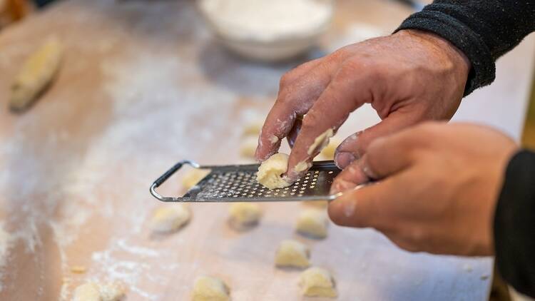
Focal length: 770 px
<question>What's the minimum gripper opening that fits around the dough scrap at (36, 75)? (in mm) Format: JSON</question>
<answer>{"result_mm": 36}</answer>
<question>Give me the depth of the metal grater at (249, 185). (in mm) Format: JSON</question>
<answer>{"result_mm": 578}</answer>
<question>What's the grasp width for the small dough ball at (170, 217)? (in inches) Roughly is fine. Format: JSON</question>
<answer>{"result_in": 1}</answer>
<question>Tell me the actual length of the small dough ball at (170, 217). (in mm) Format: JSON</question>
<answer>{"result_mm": 36}</answer>
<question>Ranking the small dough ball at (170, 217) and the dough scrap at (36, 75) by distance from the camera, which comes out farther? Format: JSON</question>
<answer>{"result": "dough scrap"}</answer>
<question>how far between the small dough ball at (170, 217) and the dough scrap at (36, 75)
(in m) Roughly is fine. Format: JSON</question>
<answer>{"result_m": 0.28}</answer>
